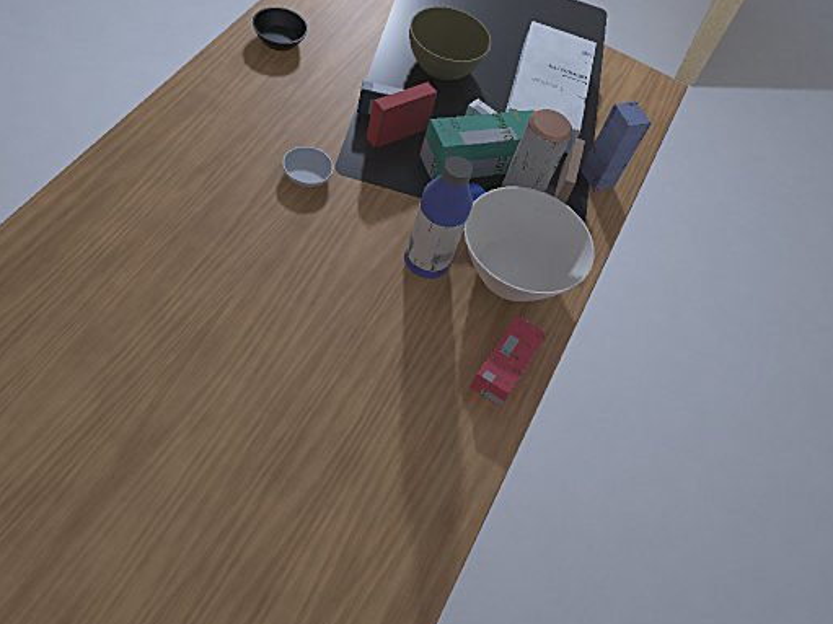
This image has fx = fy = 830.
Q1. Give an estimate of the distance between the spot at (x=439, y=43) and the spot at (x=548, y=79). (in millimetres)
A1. 170 millimeters

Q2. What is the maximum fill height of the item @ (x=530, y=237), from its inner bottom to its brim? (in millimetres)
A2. 58 millimeters

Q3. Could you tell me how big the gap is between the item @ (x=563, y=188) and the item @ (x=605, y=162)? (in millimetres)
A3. 14 millimeters

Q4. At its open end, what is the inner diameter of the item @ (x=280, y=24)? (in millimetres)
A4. 69 millimeters

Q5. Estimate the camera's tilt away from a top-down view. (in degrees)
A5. 36°

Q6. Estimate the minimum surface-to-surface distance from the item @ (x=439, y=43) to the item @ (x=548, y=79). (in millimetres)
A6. 49 millimeters

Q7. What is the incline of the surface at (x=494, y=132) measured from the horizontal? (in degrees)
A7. 1°

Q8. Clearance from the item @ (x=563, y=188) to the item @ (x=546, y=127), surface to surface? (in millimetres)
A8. 19 millimeters

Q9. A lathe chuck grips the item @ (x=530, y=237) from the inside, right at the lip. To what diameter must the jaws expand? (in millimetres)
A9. 151 millimeters

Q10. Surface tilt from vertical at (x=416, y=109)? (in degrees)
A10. 0°

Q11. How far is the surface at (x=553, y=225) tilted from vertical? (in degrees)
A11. 28°

